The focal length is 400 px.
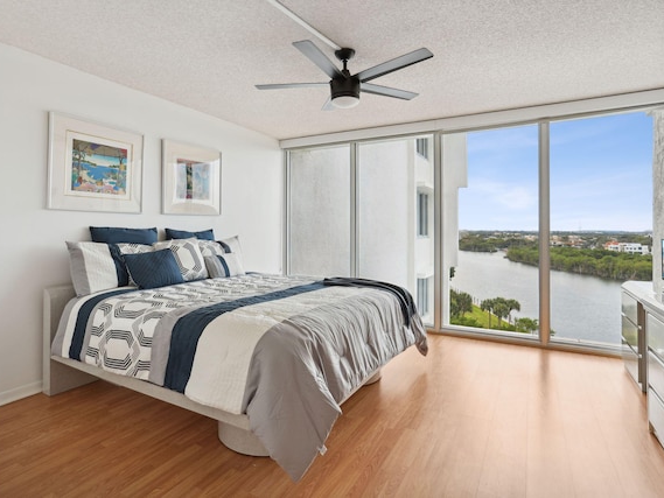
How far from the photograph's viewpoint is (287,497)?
174 cm

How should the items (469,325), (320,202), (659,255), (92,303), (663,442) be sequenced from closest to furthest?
(663,442), (92,303), (659,255), (469,325), (320,202)

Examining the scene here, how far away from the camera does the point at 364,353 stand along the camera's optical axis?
243cm

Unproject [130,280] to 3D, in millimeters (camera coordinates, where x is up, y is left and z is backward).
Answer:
(-251, 1608, -3104)

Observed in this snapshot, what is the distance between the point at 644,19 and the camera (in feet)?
7.98

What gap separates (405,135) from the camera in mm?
4761

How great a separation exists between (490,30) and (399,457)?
2.63m

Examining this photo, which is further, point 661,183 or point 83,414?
point 661,183

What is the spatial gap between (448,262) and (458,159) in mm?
1224

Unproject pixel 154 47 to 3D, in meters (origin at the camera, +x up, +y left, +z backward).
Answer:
(1.42, 1.25, -2.74)

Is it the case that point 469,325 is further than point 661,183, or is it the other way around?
point 469,325

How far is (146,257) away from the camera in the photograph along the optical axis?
3.10m

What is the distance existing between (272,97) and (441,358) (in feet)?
9.70

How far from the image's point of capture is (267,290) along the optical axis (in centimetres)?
301

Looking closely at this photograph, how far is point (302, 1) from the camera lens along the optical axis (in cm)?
222

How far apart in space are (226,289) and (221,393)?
1229 mm

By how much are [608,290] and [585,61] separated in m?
2.25

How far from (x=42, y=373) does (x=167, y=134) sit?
235cm

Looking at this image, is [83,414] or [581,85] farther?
[581,85]

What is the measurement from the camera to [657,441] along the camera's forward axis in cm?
226

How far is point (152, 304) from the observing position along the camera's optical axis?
243 centimetres

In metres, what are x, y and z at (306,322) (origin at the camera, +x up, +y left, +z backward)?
(-0.40, 0.14, -2.14)

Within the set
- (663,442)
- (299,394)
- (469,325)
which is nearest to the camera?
(299,394)
